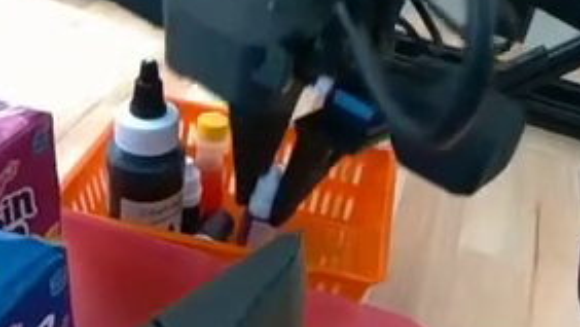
- Could you estimate how far the surface at x=369, y=17 is from the camera? Use mm.
- Approximately 244 mm.
- Does the surface at x=89, y=301 fall at a range of less than 660 mm from the camera? Reply YES or NO.
- YES
- Determine whether the surface at x=87, y=81 is located at a distance greater than 900 mm from the camera. Reply YES or NO.
- NO
- For this photo, is the surface at x=138, y=241 or the surface at x=562, y=140 closer to the camera?
- Looks like the surface at x=138, y=241.
- Estimate the camera's range to the surface at x=358, y=112. Use mm.
- The surface at x=358, y=112 sits about 274 mm away.
